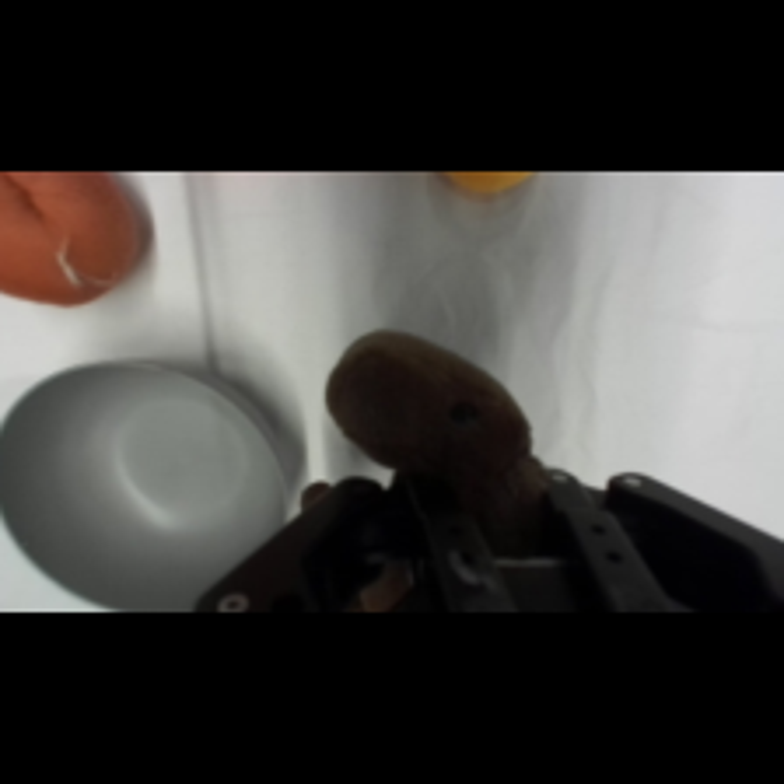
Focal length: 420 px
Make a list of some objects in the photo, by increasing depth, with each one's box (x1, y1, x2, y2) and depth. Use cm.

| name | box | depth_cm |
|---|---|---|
| orange plush toy | [0, 172, 140, 304] | 20.8 |
| gray bowl | [0, 364, 287, 612] | 30.9 |

